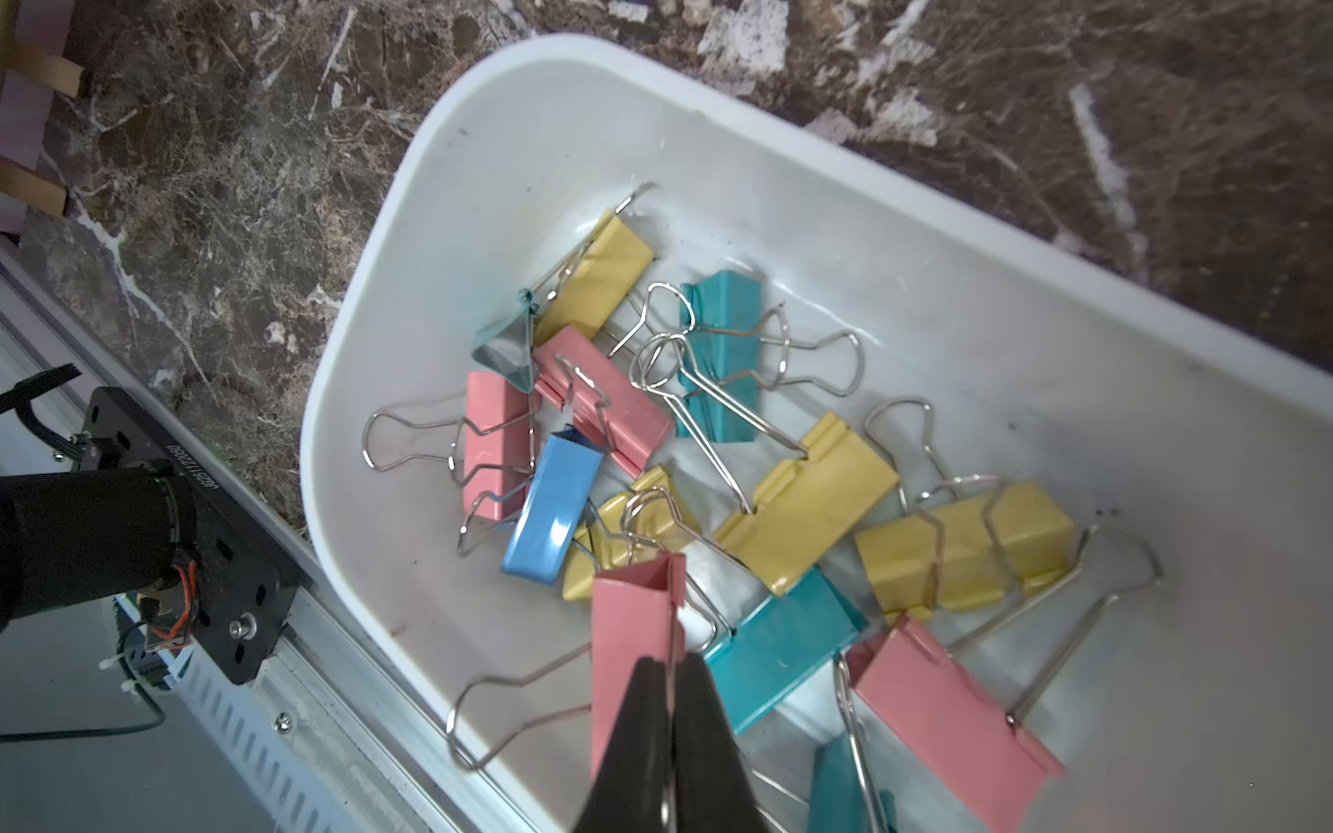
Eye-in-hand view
Q1. With x increasing to the right across the image, is the x-coordinate of the teal clip seen at column 798, row 629 less than that of the blue clip seen at column 571, row 458?
A1. No.

Q2. If the picture were reflected across its vertical centre line, is the blue clip seen at column 571, row 458 then to the left or right of the teal clip seen at column 798, row 629?
A2. Right.

